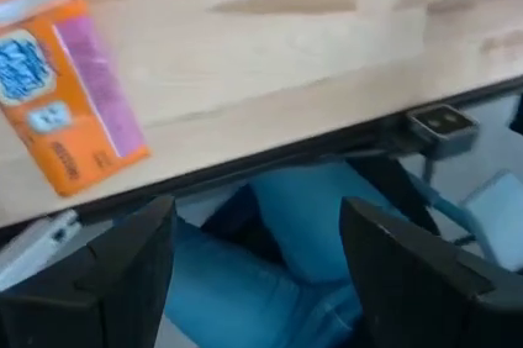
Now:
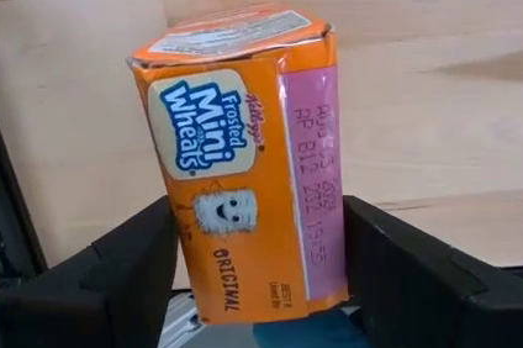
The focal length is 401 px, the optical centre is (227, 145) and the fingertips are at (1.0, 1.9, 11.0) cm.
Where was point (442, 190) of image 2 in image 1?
[230, 97]
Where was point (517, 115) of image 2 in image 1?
[268, 38]
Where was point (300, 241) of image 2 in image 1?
[101, 121]
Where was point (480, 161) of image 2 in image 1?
[251, 72]
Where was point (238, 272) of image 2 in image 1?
[70, 153]
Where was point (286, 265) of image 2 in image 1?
[98, 139]
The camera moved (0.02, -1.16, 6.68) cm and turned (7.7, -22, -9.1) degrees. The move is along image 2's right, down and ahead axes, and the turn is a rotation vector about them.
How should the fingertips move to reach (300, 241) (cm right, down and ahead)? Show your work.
Same point in image 1: (101, 121)
Lens distortion: small
With the camera's turn undone = (101, 121) rotated by (-7.7, 22, 9.1) degrees = (259, 169)
Shift in y = 169 - 241 = -72 px
Pixels from centre = 169 - 145 = 24 px
Depth = (focal length * move down - pixels from centre * move ahead) / shift = (401 * (-1.16) - 24 * 6.68) / (-72) = (-465.16 - 160.32) / (-72) = -625.48 / (-72) = 8.7 cm
Right of the camera = (x - centre x) * depth / focal length = (300 - 227) * 8.7 / 401 = 1.6 cm
Down from the camera = (y - centre y) * depth / focal length = (241 - 145) * 8.7 / 401 = 2.1 cm
From the fingertips = (right, down, depth) - fingertips = (1.6, 2.1, 8.7) - (1.0, 1.9, 11.0) = (0.6, 0.2, -2.3) cm
Between the fingers? yes
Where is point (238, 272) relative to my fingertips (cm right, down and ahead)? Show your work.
Same point in image 1: (70, 153)
Lens distortion: small
With the camera's turn undone = (70, 153) rotated by (-7.7, 22, 9.1) degrees = (227, 194)
Shift in y = 194 - 272 = -78 px
Pixels from centre = 194 - 145 = 49 px
Depth = (focal length * move down - pixels from centre * move ahead) / shift = (401 * (-1.16) - 49 * 6.68) / (-78) = (-465.16 - 327.32) / (-78) = -792.48 / (-78) = 10.2 cm
Right of the camera = (x - centre x) * depth / focal length = (238 - 227) * 10.2 / 401 = 0.3 cm
Down from the camera = (y - centre y) * depth / focal length = (272 - 145) * 10.2 / 401 = 3.2 cm
From the fingertips = (right, down, depth) - fingertips = (0.3, 3.2, 10.2) - (1.0, 1.9, 11.0) = (-0.7, 1.3, -0.8) cm
Between the fingers? yes
